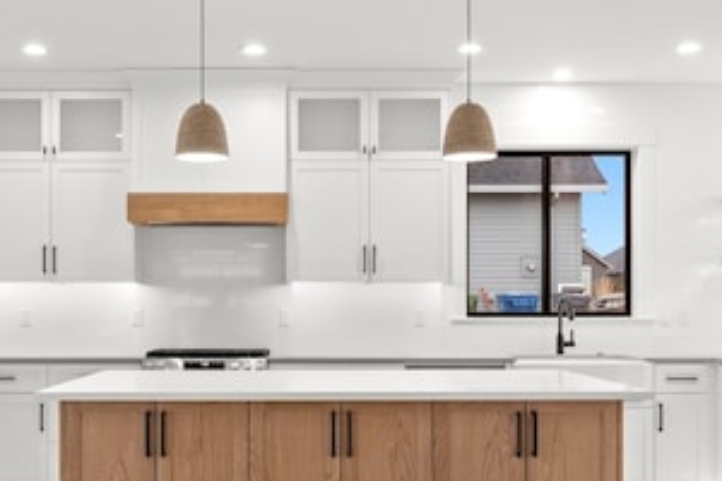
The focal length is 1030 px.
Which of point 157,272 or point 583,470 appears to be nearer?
point 583,470

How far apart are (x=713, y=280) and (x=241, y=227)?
3.16 m

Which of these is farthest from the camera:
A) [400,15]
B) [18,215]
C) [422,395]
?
[18,215]

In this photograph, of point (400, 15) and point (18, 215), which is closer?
point (400, 15)

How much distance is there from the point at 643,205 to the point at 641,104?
67cm

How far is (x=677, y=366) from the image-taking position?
21.1 feet

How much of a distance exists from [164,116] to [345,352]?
1945 millimetres

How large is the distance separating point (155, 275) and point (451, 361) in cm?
203

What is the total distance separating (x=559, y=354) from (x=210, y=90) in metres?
2.81

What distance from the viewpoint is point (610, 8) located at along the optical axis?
17.8 ft

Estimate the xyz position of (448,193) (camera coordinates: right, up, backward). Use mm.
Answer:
(554, 294, -6714)

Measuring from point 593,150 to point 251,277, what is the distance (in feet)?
7.99

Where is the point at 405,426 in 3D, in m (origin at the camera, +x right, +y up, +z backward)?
(0.17, -0.71, -3.88)

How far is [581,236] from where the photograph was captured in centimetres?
717

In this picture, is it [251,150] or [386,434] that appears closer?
[386,434]

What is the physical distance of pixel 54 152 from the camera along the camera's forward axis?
653cm

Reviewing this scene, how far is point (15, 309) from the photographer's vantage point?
6.72m

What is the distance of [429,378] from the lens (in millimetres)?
4284

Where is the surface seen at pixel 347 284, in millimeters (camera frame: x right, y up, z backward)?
(-94, -302, -6911)

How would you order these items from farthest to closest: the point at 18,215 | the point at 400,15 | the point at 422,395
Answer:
the point at 18,215, the point at 400,15, the point at 422,395

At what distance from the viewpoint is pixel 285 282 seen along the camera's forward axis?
6844 mm

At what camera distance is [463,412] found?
3.90 metres

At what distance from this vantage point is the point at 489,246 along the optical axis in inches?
280
